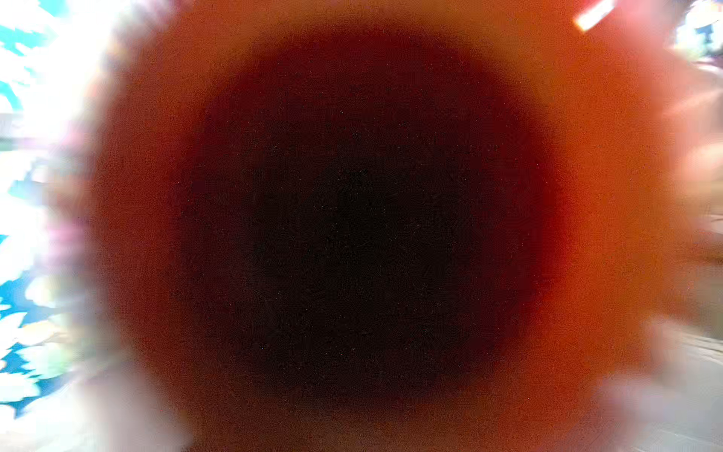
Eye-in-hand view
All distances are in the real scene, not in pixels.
* **d(point (78, 167), point (60, 255)):** 1.6 centimetres
* **point (56, 197) camera range:** 4.6 centimetres
* **point (60, 255) camera distance:** 4.4 centimetres
* **point (65, 269) depth (from camera):** 4.4 centimetres
